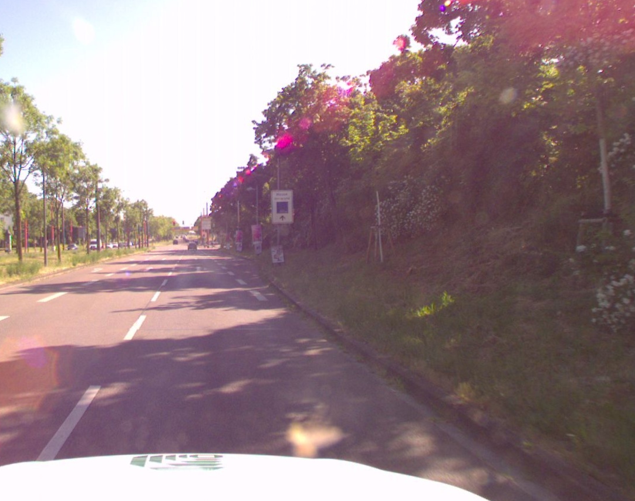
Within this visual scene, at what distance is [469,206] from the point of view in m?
18.4

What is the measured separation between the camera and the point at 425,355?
6.84 metres

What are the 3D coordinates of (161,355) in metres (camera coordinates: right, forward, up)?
(-2.11, 7.38, -1.41)

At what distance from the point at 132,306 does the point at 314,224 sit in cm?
2822

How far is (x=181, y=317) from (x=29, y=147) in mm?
15899

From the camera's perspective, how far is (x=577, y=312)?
28.0 ft

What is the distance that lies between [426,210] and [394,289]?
23.0 feet

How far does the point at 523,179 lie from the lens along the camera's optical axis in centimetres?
1601

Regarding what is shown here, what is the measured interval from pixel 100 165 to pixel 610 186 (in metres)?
37.1

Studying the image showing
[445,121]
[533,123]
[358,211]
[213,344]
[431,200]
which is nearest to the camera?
[213,344]

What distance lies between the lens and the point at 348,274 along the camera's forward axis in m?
18.1

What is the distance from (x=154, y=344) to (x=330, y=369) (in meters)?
2.68

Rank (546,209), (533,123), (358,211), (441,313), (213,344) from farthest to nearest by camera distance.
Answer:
1. (358,211)
2. (533,123)
3. (546,209)
4. (441,313)
5. (213,344)

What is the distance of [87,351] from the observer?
24.1 ft

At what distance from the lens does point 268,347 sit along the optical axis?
8294mm

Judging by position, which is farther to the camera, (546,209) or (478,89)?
(546,209)

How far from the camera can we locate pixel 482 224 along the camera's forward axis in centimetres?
1727

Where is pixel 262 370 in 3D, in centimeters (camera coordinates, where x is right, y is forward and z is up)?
(-70, 683, -140)

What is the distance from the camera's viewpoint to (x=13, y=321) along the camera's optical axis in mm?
10023

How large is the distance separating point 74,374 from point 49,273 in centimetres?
2058

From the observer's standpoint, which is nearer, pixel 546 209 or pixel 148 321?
pixel 148 321

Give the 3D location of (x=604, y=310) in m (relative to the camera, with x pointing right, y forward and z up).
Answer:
(3.01, 7.39, -0.65)

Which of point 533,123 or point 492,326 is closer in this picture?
point 492,326
